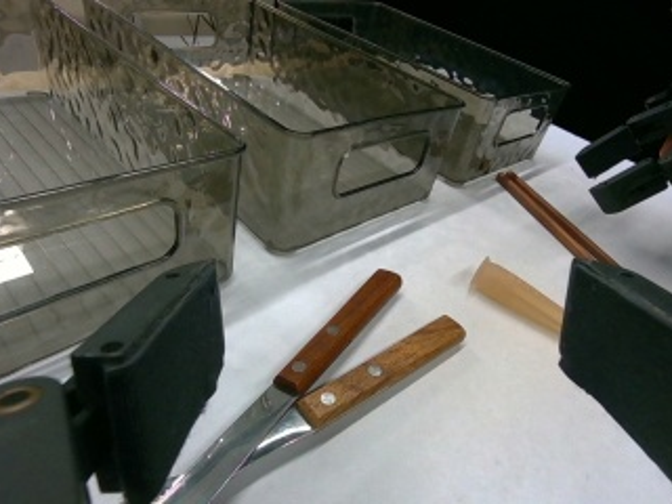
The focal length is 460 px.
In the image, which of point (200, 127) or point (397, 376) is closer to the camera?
point (397, 376)

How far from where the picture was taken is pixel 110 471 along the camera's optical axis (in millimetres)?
67

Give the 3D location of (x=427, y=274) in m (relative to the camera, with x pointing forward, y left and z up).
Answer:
(0.276, -0.056, -0.013)

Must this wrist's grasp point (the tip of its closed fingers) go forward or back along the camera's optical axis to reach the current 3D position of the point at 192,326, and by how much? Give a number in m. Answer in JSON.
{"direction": "back", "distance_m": 0.030}

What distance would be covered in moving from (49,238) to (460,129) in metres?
0.291

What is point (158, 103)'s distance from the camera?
0.242 m

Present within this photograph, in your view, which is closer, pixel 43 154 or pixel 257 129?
pixel 257 129

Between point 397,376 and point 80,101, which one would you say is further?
point 80,101

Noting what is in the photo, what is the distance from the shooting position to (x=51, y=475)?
0.048 metres

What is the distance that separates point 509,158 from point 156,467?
1.345ft

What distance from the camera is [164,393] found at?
7.2 centimetres

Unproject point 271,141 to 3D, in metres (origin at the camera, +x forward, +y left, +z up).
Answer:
(0.228, 0.031, 0.055)

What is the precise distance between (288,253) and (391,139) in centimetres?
9.0

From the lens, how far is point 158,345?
70 millimetres

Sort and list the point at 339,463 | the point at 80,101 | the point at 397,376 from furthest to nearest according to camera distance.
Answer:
the point at 80,101
the point at 397,376
the point at 339,463

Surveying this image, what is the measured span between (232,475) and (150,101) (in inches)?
7.59

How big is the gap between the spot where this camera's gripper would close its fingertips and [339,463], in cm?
9.6

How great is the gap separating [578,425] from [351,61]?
0.304 metres

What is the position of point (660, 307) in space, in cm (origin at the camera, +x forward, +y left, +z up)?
(7.2, -5.3, -0.9)

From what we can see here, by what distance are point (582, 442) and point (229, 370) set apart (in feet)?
0.528

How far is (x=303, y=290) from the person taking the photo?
24.6 centimetres

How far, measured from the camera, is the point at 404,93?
1.119 ft

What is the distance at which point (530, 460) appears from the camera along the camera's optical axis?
0.188 metres

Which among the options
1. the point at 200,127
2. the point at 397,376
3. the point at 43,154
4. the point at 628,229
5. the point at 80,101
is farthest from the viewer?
the point at 628,229

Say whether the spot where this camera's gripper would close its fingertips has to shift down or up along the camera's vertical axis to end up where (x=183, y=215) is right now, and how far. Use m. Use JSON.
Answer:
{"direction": "up", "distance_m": 0.023}

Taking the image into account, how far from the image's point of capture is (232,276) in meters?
0.244

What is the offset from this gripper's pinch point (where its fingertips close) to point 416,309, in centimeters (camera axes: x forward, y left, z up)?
(13.7, -3.0, -2.4)
